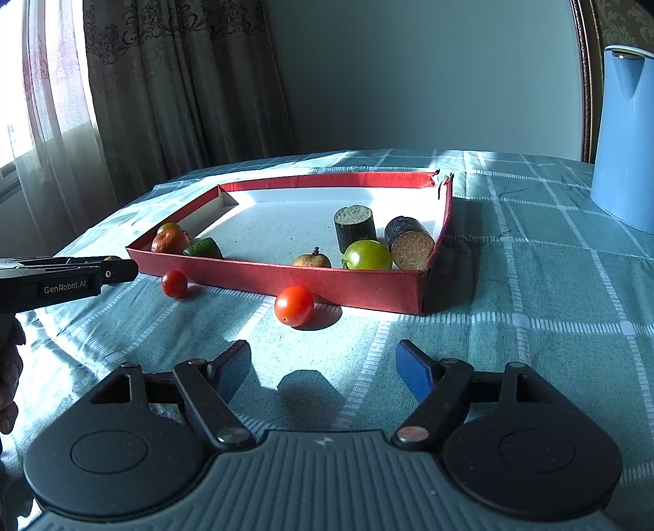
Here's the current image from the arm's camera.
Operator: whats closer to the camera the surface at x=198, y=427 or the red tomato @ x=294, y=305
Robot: surface at x=198, y=427
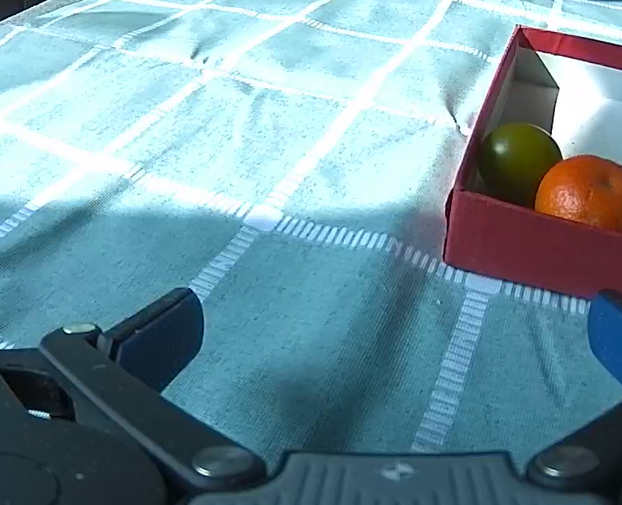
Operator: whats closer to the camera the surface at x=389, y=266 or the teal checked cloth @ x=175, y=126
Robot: surface at x=389, y=266
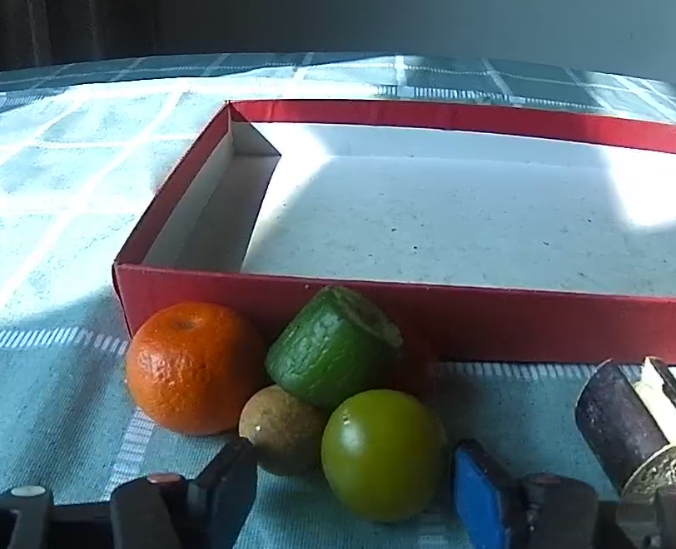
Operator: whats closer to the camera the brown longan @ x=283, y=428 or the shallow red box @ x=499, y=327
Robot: brown longan
